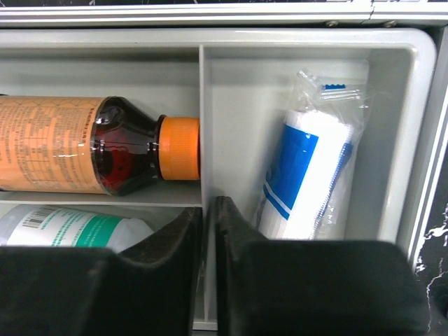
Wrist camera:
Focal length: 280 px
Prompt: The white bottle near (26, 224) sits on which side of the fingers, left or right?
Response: Left.

